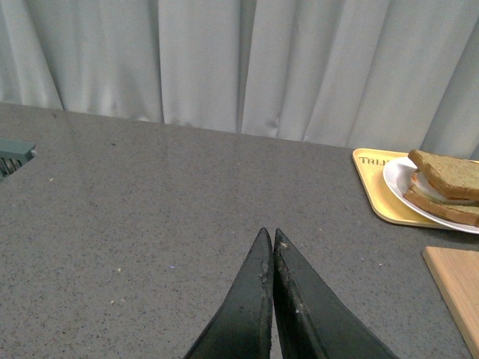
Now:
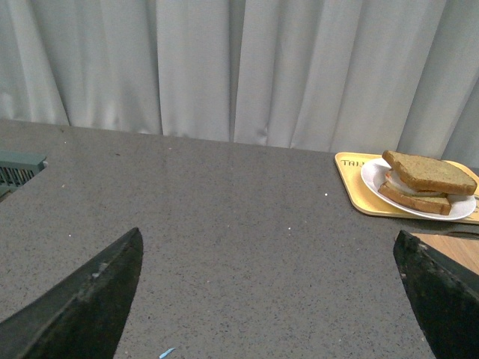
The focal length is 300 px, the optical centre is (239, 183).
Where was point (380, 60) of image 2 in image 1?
[411, 46]
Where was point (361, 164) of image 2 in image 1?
[381, 163]
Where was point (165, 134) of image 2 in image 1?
[167, 122]
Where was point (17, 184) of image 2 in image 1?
[4, 173]
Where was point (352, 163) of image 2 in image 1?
[371, 161]
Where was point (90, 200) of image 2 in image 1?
[80, 197]
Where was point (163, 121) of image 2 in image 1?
[165, 108]
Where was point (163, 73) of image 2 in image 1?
[165, 55]
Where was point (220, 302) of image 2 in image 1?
hidden
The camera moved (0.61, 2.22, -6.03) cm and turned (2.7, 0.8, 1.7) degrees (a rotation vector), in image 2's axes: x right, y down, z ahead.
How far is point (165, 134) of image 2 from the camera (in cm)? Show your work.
Match in image 1: (167, 122)
Lens distortion: small
With the camera's turn undone = (167, 122) rotated by (-2.7, -0.8, -1.7) degrees = (162, 139)
Shift in y = 139 − 134 = 5 px, too small to triangulate
Depth ≈ 77.9 cm
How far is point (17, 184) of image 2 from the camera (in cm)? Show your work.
Match in image 1: (4, 173)
Lens distortion: small
With the camera's turn undone = (4, 173) rotated by (-2.7, -0.8, -1.7) degrees = (-3, 194)
Shift in x = -3 − 17 = -20 px
Pixels from centre = -3 − 239 = -242 px
Depth = (focal length × move right − pixels from centre × move ahead) / shift = (300 × 0.61 − (-242) × (-6.03)) / (-20) = (183 − 1459.26) / (-20) = -1276.26 / (-20) = 63.8 cm
